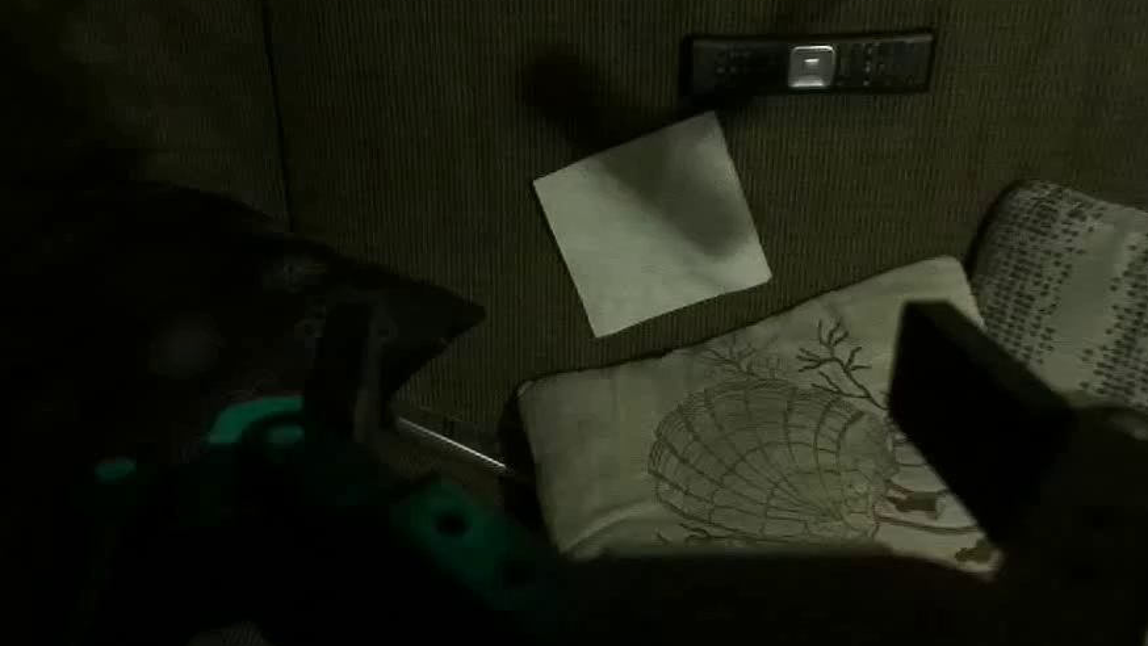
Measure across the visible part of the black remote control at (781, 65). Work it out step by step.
Actual span ≈ 19.0 cm
Opposite edges: (681, 68), (930, 63)
Apparent span = √((930 − 681)² + (68 − 63)²) = 249 px
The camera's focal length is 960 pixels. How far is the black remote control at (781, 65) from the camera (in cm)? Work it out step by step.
Depth = focal length × actual span ÷ apparent span = 960 × 19.0 ÷ 249 = 73.3 cm
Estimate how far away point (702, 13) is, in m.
0.778
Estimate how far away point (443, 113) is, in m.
0.836
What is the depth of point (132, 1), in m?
0.854
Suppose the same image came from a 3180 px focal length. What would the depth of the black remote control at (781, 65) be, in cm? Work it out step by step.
Depth = focal length × actual span ÷ apparent span = 3180 × 19.0 ÷ 249 = 242.7 cm
